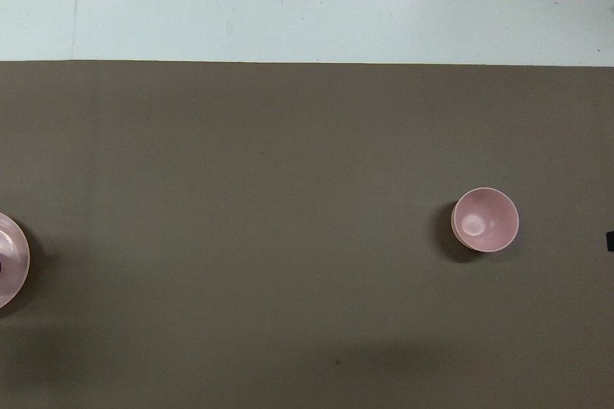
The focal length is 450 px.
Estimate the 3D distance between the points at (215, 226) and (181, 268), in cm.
10.4
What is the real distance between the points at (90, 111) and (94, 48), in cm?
14.0
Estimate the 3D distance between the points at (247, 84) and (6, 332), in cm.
67.2
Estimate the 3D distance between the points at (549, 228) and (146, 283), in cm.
79.7
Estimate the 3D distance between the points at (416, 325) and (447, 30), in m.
0.62
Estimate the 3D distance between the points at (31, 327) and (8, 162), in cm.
32.8
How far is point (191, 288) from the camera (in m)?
0.86
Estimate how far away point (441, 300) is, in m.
0.86
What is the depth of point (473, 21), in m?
0.96
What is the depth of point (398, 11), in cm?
96.3
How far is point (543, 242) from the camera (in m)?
0.88
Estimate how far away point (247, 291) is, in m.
0.86
